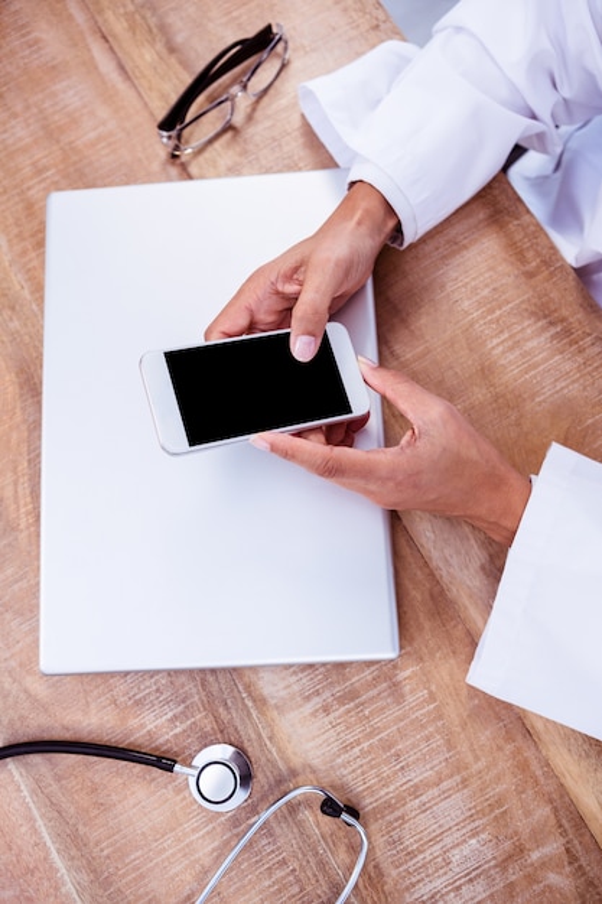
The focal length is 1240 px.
Edge to edge, how wide is the smartphone at (250, 389)? Use centimeters.
6.2 cm.
The glasses lens at (267, 68) vs the smartphone at (250, 389): which is larger in real life?
The smartphone.
Along whichever side is longest, how long is the laptop lid? Use centimeters.
32.8 cm.
How wide do my fingers need to spread to hold the stethoscope chest piece? Use centimeters.
4.5 cm.
